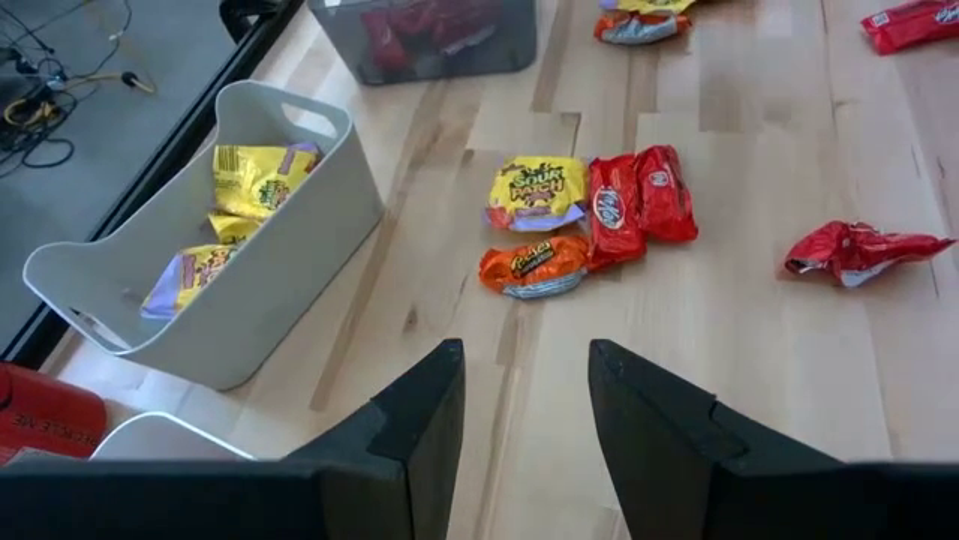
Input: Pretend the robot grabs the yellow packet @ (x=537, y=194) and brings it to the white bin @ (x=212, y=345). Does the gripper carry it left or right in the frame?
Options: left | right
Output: left
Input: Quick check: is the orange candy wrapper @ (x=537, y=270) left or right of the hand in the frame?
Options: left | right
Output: right
